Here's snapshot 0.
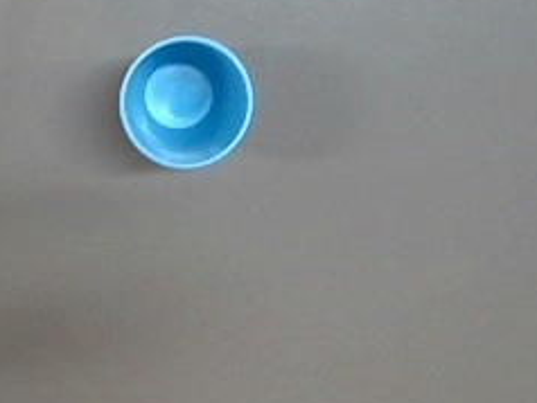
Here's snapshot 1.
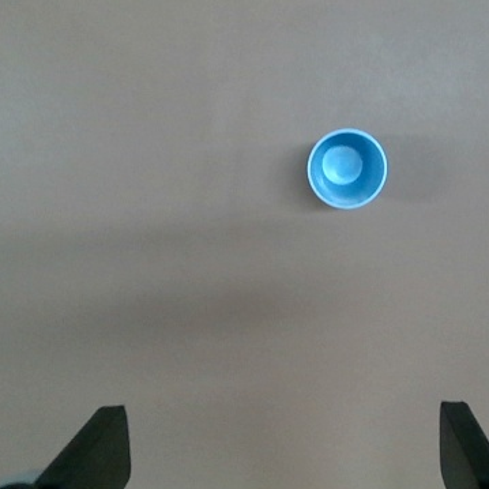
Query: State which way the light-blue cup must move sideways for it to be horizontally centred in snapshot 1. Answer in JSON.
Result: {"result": "left"}
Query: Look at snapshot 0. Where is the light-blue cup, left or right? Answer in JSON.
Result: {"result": "left"}
